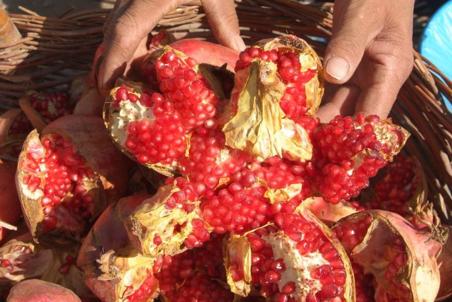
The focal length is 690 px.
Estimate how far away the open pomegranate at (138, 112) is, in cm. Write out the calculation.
Opposite edges: (121, 79), (160, 174)
Physical span ≈ 7.5 cm
Apparent span = √((160 - 121)² + (174 - 79)²) = 103 px
Depth = focal length × physical span / apparent span = 690 × 7.5 / 103 = 50.2 cm
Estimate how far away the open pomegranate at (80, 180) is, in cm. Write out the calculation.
Opposite edges: (70, 114), (70, 243)
Physical span ≈ 10.4 cm
Apparent span = 243 - 114 = 129 px
Depth = focal length × physical span / apparent span = 690 × 10.4 / 129 = 55.6 cm
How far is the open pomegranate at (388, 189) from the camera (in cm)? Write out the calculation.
Opposite edges: (364, 208), (416, 160)
Physical span ≈ 6.2 cm
Apparent span = √((416 - 364)² + (208 - 160)²) = 71 px
Depth = focal length × physical span / apparent span = 690 × 6.2 / 71 = 60.3 cm
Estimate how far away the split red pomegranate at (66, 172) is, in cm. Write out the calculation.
Opposite edges: (73, 114), (73, 242)
Physical span ≈ 10.3 cm
Apparent span = 242 - 114 = 128 px
Depth = focal length × physical span / apparent span = 690 × 10.3 / 128 = 55.5 cm
